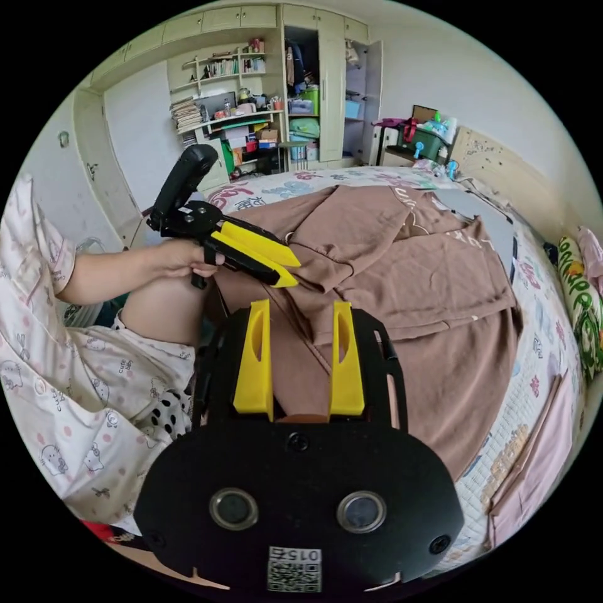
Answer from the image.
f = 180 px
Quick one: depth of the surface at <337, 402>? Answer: 2.4 inches.
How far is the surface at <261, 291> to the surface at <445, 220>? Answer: 24.2 inches.
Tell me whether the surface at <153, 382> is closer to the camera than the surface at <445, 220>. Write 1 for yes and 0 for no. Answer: 1
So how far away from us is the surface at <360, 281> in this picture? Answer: 11.0 inches.
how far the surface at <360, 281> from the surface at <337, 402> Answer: 9.8 inches.
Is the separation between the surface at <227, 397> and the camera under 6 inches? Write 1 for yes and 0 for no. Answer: 1
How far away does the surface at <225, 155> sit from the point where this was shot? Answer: 69.0 inches.
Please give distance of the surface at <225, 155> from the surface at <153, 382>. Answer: 108.1 inches.
